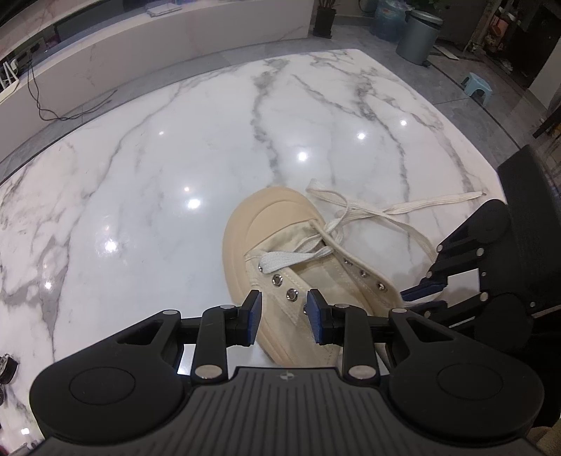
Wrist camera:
Between the spot at (95, 336) and the spot at (333, 205), the one that lies farther from the camera is the spot at (333, 205).
Out of the spot at (162, 250) and the spot at (216, 53), closest to the camera is the spot at (162, 250).
The distance from the camera to the spot at (499, 334) is thirteen centimetres.
For the spot at (99, 164) versus the spot at (271, 366), the deeper object is the spot at (99, 164).
distance from the spot at (216, 53) to the spot at (99, 164) is roughly one hundred twenty-seven centimetres
Measured in 3D, the distance from the spot at (499, 334) to the spot at (162, 250) is thirty-two centimetres.
